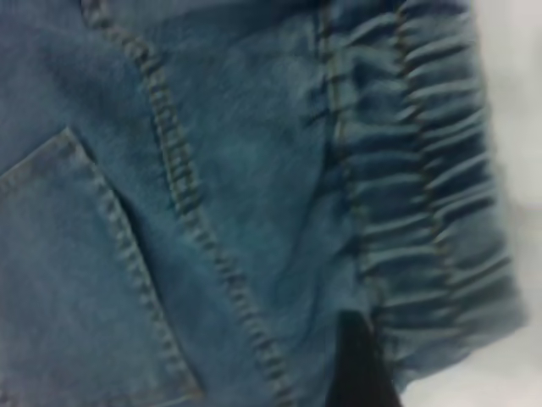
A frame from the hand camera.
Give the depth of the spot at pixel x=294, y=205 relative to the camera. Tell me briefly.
It's 17 cm away.
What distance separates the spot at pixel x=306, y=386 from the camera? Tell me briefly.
It's 18 cm away.
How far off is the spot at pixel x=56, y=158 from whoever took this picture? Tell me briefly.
Estimated at 21 cm.
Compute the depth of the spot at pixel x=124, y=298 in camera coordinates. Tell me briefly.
It's roughly 21 cm from the lens.
